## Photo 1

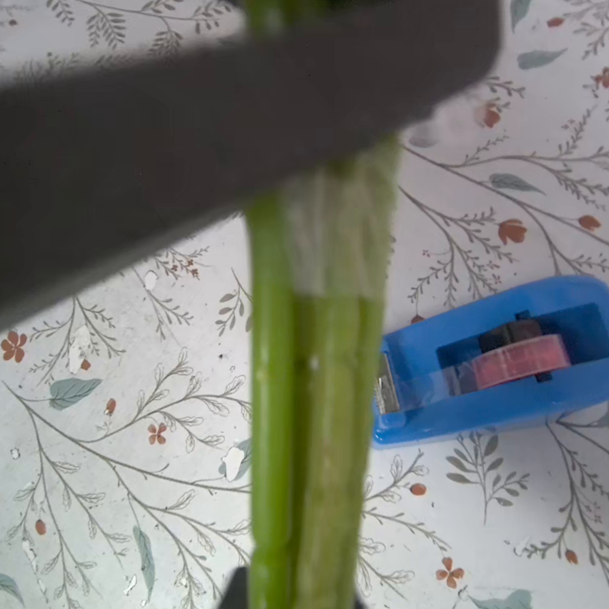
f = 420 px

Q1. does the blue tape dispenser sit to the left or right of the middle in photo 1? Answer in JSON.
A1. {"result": "right"}

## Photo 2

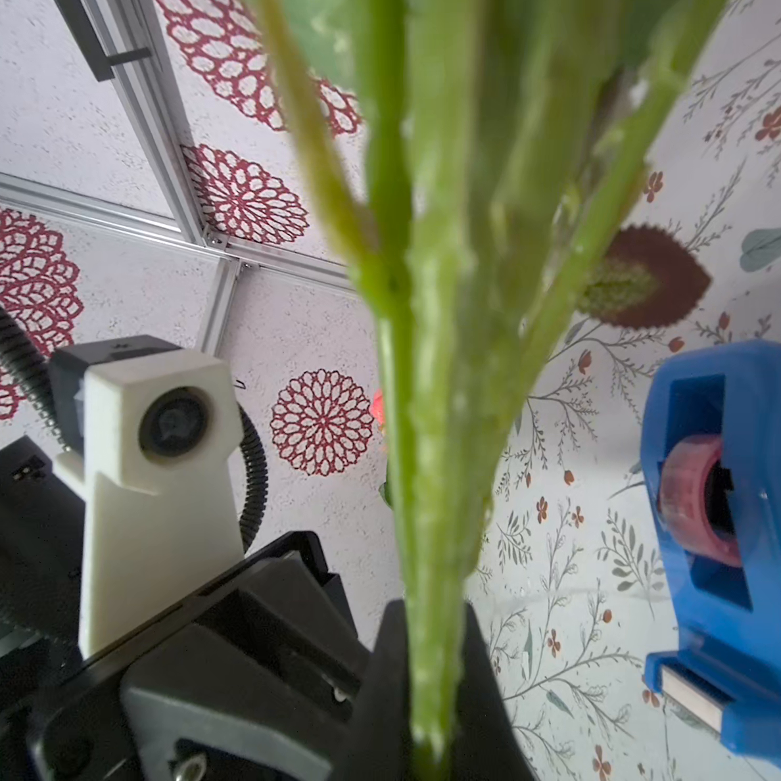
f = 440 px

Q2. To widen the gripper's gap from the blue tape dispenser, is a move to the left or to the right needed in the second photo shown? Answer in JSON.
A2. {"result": "left"}

